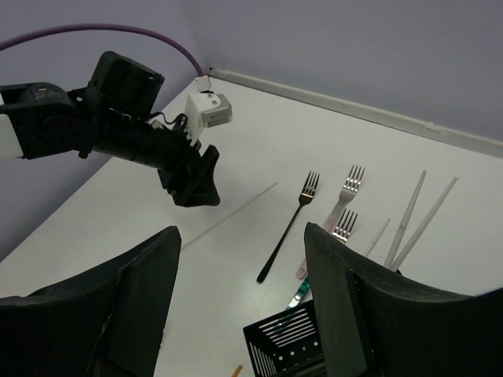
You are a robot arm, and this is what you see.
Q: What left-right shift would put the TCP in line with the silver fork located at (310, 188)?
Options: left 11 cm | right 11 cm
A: right 11 cm
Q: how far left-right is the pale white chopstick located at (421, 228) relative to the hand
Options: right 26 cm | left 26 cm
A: right 26 cm
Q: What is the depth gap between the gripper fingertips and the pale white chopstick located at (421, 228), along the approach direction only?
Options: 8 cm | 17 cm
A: 17 cm
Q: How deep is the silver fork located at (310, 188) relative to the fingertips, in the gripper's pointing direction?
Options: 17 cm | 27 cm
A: 27 cm
